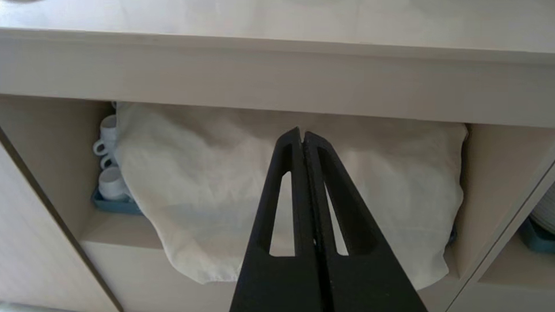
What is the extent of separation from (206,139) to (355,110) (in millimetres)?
368

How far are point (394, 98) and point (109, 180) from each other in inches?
25.16

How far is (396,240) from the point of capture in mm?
735

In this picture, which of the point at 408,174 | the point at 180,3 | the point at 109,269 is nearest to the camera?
the point at 180,3

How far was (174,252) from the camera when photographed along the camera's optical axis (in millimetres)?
773

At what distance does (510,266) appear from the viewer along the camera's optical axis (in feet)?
2.496

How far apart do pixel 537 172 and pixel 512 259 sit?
1.081 ft

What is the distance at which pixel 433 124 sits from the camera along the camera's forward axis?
73.1 centimetres

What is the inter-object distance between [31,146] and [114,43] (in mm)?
332

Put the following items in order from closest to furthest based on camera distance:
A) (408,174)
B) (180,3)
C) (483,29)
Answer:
(483,29) → (180,3) → (408,174)

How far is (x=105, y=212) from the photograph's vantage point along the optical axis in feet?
2.780

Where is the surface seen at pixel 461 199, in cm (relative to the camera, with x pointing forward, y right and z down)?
(72.3, 35.1, 8.3)

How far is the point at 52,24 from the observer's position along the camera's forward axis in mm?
451

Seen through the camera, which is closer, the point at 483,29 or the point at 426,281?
the point at 483,29

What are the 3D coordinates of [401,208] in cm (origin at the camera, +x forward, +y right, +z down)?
(72.1, 23.6, 10.0)

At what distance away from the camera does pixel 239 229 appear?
79.4cm

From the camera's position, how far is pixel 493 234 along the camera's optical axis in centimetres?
63.1

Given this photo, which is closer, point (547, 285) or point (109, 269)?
point (547, 285)

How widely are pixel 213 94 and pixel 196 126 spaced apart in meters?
0.303

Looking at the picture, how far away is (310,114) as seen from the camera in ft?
2.518

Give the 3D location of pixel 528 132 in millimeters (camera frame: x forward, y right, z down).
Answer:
(543, 359, -33)

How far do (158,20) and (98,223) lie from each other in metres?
0.551

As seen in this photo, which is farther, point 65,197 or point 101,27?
point 65,197
